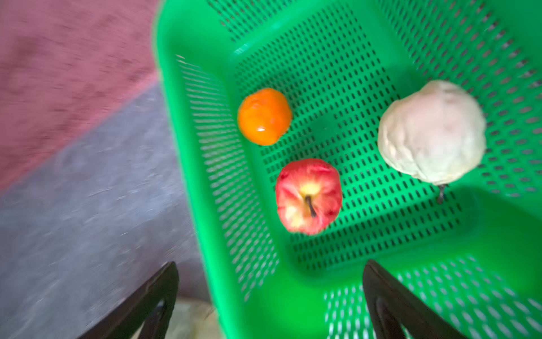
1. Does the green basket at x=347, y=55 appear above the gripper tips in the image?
Yes.
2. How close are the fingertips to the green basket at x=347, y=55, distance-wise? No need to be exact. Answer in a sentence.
From the fingertips, the distance to the green basket comes to 24 centimeters.
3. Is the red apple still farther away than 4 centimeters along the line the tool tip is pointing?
yes
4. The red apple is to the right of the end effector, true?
yes
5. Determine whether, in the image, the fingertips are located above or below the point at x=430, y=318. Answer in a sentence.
The fingertips appear above the point at x=430, y=318 in the image.
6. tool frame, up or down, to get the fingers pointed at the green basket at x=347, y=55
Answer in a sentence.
To aim directly at the green basket at x=347, y=55, the end effector must shift, in its own frame, up.
